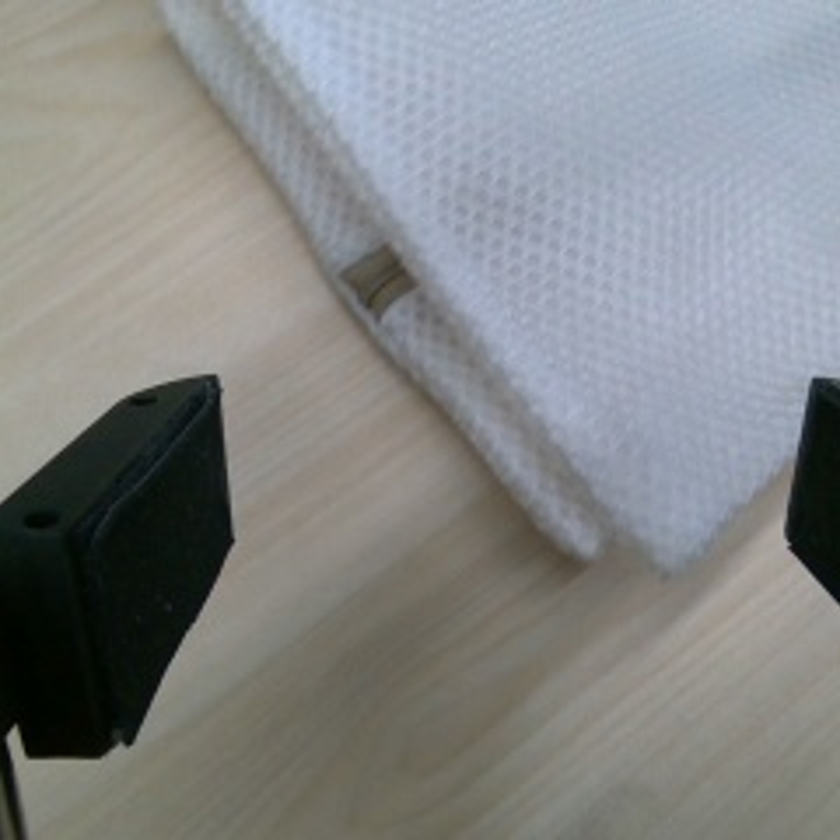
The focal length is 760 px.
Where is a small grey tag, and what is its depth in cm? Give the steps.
Location: (376, 285)
Opposite edges: (357, 298), (401, 259)
Size in the image = √((401 - 357)² + (298 - 259)²) = 59 px
True size ≈ 1.5 cm
Depth = focal length · true size / size in the image = 760 · 1.5 / 59 = 19.3 cm
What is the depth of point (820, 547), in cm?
9.8
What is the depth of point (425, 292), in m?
0.18
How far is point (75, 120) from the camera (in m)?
0.19
